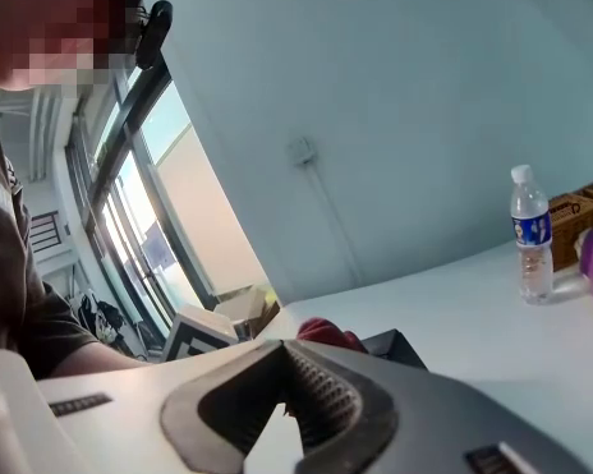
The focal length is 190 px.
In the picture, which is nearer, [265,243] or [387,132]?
[387,132]

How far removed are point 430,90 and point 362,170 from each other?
360mm

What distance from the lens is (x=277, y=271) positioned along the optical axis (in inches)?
31.92

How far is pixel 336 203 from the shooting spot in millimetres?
674

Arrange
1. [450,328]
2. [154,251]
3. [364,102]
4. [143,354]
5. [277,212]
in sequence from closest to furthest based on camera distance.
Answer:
[450,328]
[364,102]
[277,212]
[154,251]
[143,354]

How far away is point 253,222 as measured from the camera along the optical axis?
2.572ft

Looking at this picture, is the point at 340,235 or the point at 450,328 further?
the point at 340,235

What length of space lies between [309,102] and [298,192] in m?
0.32

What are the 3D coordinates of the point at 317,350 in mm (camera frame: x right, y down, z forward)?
(11, 57, 89)

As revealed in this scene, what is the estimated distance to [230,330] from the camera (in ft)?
0.56

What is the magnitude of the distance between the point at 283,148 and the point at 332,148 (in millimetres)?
181

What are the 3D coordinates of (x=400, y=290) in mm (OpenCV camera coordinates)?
(288, 145, 491)

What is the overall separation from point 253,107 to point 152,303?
7.623 ft

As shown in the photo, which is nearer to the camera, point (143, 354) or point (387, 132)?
point (387, 132)

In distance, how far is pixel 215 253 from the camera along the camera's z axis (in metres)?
1.36

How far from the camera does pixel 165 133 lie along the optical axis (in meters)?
1.25

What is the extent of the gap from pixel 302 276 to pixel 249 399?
72.2 cm

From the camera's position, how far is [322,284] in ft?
2.52

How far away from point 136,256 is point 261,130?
2.07 meters

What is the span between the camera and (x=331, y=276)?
74.7 centimetres

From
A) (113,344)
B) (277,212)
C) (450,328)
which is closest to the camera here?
(450,328)

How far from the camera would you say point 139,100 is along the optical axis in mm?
1128

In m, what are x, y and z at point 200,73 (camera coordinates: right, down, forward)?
(-0.427, -0.766, 0.676)
